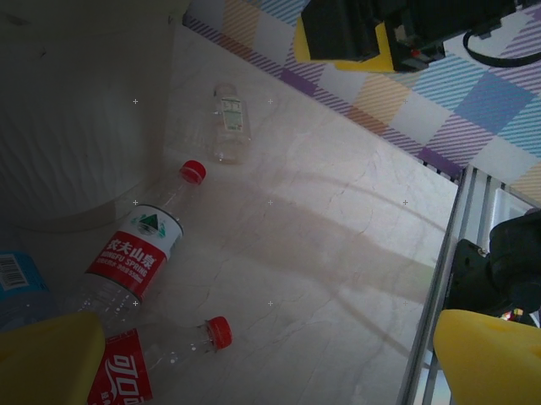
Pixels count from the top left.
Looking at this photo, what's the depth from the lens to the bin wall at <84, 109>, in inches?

10

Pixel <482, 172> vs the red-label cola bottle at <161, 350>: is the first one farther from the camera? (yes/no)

yes

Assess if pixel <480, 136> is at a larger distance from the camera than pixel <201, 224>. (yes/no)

yes

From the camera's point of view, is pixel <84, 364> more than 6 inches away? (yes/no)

no

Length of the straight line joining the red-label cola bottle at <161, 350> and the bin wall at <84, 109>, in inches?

9

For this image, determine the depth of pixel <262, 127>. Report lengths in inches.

23

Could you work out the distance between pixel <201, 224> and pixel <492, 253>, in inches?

14

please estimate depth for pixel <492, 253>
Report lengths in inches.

15

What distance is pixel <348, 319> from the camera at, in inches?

16

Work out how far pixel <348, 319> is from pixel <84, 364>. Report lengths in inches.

14

